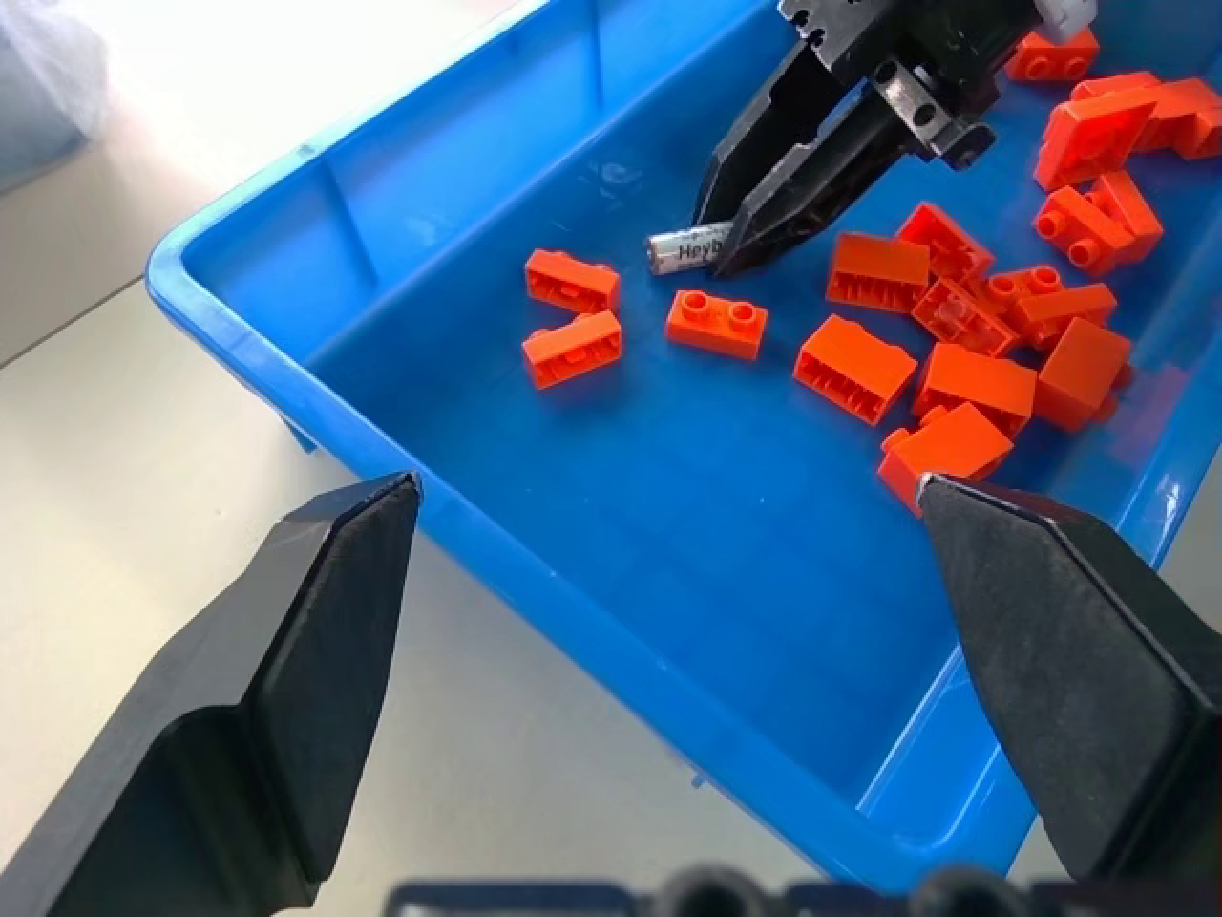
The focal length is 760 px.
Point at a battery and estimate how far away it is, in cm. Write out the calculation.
Location: (684, 247)
Edge pixels: (647, 257), (724, 242)
Apparent size = √((724 - 647)² + (257 - 242)²) = 78 px
Physical size ≈ 2.6 cm
Distance from the camera = focal length · physical size / apparent size = 760 · 2.6 / 78 = 25.3 cm
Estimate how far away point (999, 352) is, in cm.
22.0
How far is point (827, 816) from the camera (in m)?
0.118
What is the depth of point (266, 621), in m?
0.065
